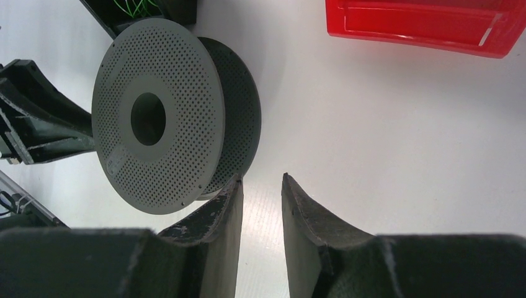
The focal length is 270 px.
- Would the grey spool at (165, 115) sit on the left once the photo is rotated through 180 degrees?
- no
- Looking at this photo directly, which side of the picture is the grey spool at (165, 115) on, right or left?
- left
